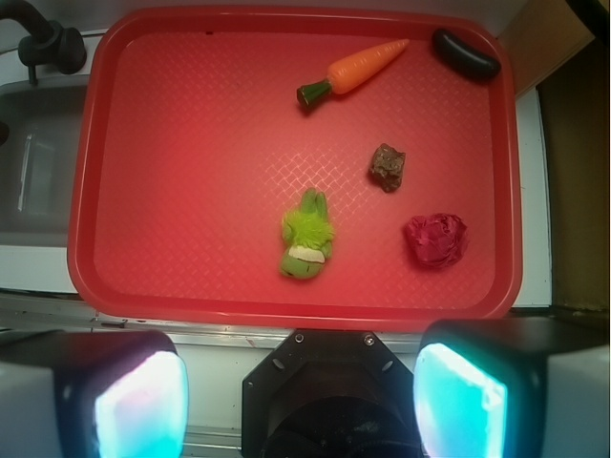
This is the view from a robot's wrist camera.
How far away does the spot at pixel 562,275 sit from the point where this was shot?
~11.1 in.

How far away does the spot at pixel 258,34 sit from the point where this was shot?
~12.8 in.

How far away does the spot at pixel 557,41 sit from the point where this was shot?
~9.2 in.

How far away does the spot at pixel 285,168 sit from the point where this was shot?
~12.1 in.

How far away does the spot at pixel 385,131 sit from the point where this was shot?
~12.1 in.

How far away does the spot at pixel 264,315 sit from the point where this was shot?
~11.2 in.

